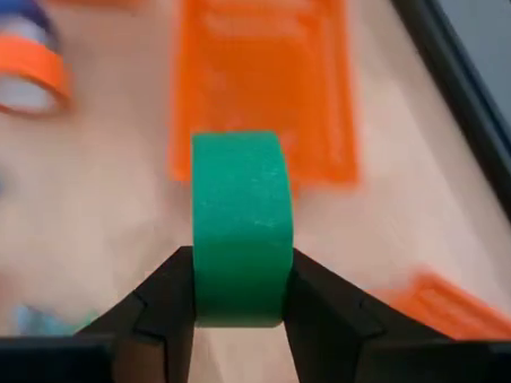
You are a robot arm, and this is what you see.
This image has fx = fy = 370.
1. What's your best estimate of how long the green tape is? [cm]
5.5
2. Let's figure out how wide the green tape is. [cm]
2.5
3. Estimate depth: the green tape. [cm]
9.0
